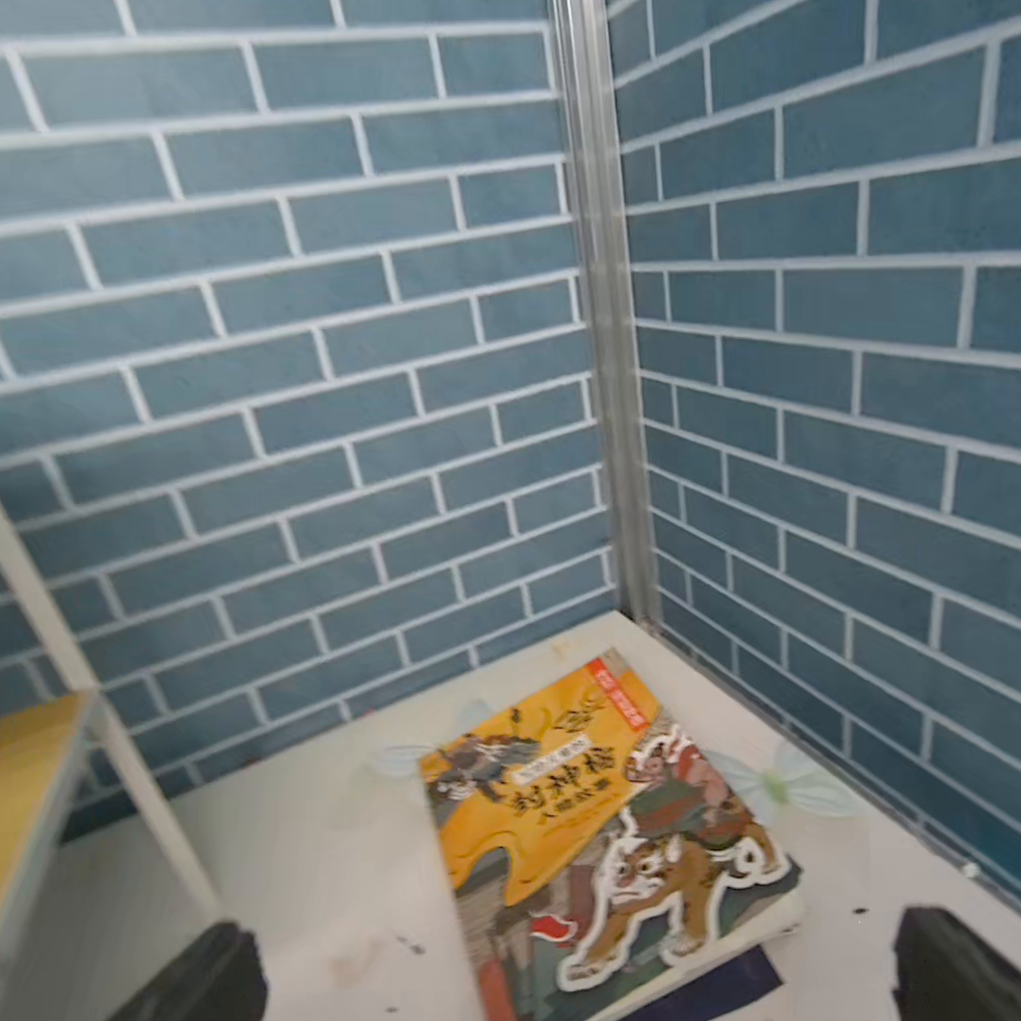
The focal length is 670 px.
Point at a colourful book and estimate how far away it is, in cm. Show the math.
Location: (620, 874)
Opposite edges: (460, 920), (721, 777)
Apparent span = sqrt((721 - 460)**2 + (920 - 777)**2) = 298 px
True span ~ 18.4 cm
Distance from the camera = focal length * true span / apparent span = 670 * 18.4 / 298 = 41.4 cm
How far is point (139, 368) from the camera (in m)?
0.471
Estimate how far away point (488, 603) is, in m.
0.671
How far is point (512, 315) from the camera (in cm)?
59.5
